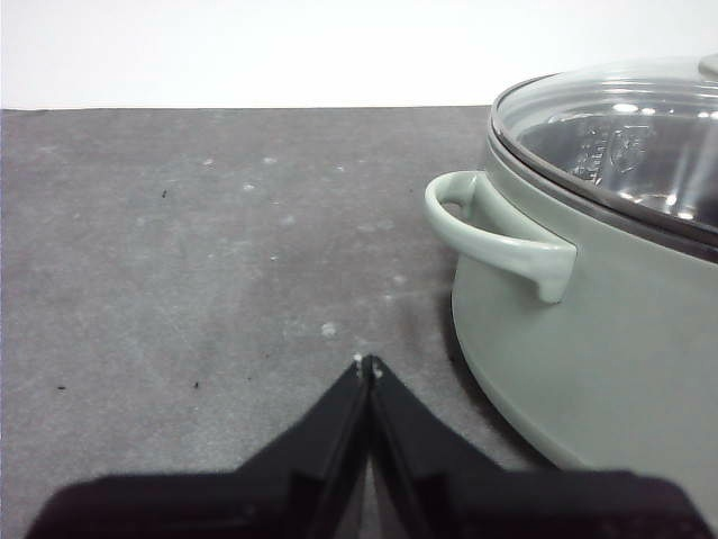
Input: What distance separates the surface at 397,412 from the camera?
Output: About 98 mm.
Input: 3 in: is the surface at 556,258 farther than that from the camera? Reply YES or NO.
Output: YES.
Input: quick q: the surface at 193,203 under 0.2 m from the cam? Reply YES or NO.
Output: NO.
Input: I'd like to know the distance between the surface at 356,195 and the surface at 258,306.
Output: roughly 187 mm
